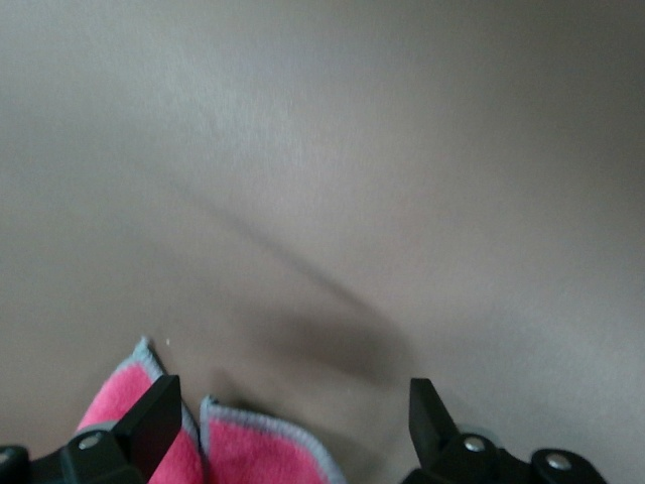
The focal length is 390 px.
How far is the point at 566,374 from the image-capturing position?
0.549ft

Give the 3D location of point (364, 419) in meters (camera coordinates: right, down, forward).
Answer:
(0.018, 0.080, 0.175)

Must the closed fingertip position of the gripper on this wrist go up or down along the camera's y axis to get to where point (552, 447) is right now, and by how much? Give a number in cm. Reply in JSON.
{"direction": "down", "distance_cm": 2.9}

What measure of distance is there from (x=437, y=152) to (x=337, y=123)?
46 millimetres

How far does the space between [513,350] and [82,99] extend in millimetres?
230

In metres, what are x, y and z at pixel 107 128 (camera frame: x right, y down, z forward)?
(-0.103, -0.055, 0.184)

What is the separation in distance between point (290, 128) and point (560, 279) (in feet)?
0.445

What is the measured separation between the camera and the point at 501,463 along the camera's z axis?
0.327 ft

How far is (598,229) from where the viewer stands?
0.542ft

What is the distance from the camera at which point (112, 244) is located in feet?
0.604

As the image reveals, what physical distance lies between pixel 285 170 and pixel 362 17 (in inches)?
3.00

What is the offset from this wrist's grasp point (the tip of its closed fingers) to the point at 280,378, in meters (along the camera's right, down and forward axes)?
(-0.010, 0.002, 0.015)

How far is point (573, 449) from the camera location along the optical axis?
0.549 feet

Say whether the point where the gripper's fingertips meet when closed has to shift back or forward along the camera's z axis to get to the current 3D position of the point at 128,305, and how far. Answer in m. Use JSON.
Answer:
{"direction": "forward", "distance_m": 0.020}

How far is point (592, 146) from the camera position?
0.542ft

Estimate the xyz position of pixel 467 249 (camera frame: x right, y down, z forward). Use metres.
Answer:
(0.062, 0.003, 0.170)

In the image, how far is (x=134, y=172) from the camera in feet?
0.600

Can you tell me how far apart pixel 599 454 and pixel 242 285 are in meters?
0.172

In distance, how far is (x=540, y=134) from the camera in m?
0.167

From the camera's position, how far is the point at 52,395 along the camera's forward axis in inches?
7.41

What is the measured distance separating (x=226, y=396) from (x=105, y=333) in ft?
0.216

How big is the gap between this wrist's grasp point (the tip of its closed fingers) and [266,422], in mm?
25
